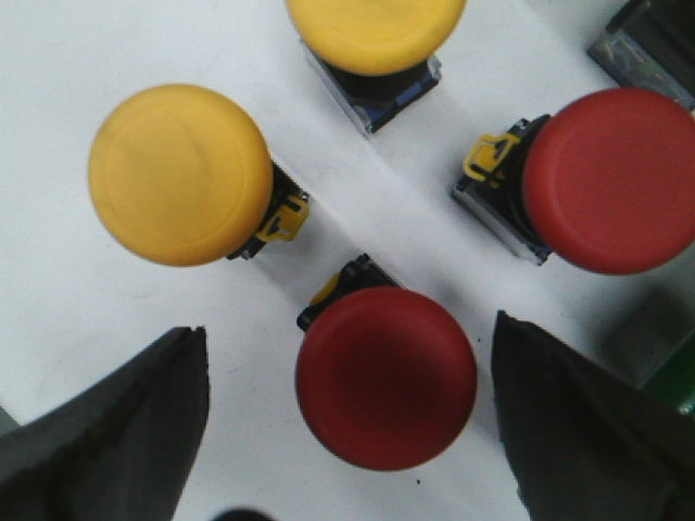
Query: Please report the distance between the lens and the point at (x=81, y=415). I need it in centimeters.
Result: Approximately 7.7 cm.
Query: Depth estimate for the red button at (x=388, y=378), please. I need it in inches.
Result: Approximately 4.4 in.
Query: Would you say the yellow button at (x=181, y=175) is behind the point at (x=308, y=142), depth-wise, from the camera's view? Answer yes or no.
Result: No.
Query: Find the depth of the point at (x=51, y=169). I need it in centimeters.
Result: Approximately 18.5 cm.
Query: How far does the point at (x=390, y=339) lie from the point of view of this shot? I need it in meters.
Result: Approximately 0.111 m.
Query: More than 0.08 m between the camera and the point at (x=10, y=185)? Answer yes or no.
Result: Yes.
